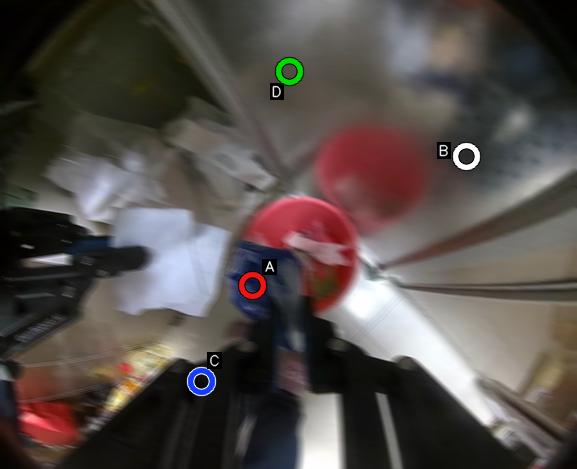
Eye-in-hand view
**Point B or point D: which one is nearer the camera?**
Point B is the nearer one.

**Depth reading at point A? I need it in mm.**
About 140 millimeters.

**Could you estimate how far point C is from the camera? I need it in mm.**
64 millimeters.

